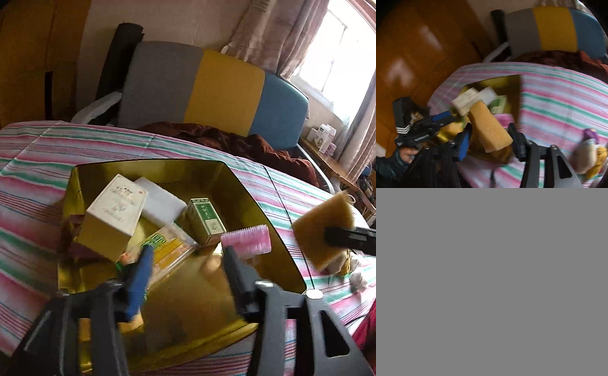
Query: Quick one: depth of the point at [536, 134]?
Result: 19.6 centimetres
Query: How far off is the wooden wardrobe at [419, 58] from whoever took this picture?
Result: 62.5 centimetres
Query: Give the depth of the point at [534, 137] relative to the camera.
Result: 19.3 centimetres
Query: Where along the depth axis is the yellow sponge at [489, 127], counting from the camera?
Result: 9.0 centimetres
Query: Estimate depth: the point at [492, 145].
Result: 8.1 centimetres
